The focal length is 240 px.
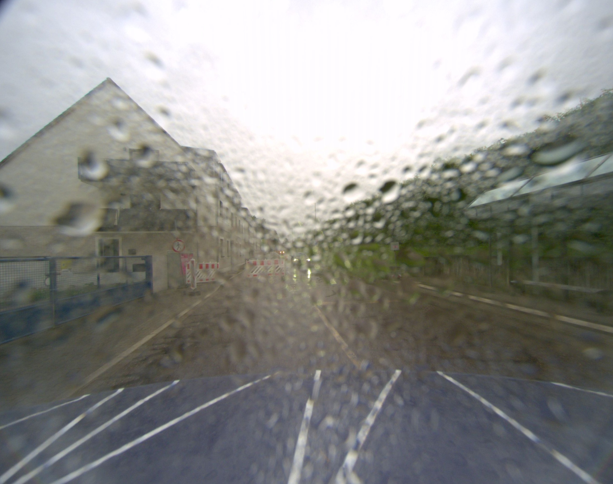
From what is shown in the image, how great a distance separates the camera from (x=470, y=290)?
8.12 m

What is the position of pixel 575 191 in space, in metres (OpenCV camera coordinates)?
(4.93, -0.92, 4.08)

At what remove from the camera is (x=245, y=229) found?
32.6 m

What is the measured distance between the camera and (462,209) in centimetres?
1071

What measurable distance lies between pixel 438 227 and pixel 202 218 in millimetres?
14519

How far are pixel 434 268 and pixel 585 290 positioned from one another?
5.32 metres

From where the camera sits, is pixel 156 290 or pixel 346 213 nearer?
pixel 156 290

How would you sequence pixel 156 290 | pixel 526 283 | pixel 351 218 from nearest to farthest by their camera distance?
pixel 526 283
pixel 156 290
pixel 351 218

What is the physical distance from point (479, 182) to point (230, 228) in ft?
61.3

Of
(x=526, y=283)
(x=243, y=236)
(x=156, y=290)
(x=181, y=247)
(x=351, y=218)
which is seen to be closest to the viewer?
(x=526, y=283)

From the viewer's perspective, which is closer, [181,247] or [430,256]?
[181,247]

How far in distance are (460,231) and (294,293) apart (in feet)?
28.1

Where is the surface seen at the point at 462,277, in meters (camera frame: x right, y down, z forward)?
(6.32, 1.44, 9.14)

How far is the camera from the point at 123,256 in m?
15.5

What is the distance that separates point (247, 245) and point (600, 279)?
1436 inches

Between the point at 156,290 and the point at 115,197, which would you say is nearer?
the point at 156,290

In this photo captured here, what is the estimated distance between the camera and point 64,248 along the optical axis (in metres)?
15.2

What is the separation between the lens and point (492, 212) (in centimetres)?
582

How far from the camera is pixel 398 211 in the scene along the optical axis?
1579cm

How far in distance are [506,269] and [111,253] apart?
67.4 feet

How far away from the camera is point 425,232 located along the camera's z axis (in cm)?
1344

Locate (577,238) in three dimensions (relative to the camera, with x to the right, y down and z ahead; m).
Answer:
(8.22, -0.09, 6.71)

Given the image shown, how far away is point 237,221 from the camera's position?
87.7ft
